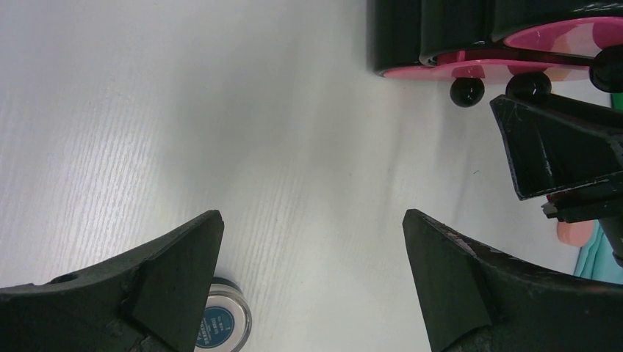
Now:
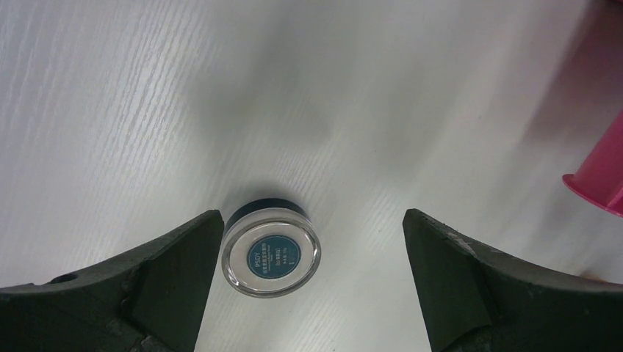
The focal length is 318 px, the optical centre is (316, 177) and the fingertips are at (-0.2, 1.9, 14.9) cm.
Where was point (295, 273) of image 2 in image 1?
[232, 340]
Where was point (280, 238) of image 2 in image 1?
[218, 309]
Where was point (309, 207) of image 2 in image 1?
[245, 285]
